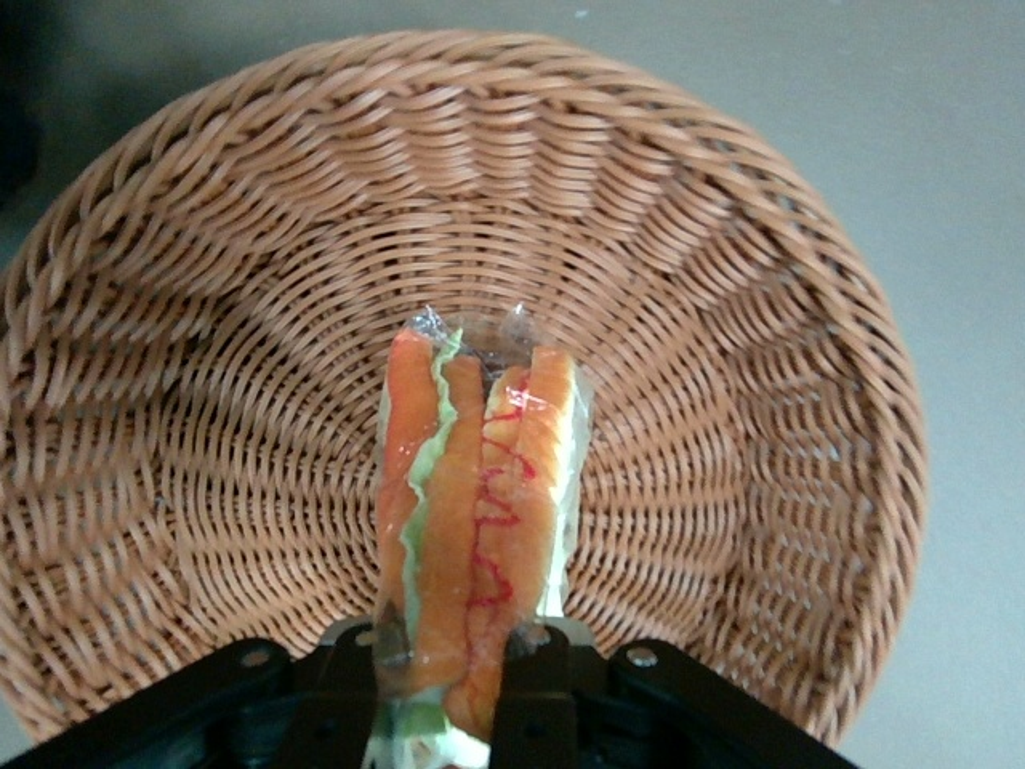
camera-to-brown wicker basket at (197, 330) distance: 21.1 centimetres.
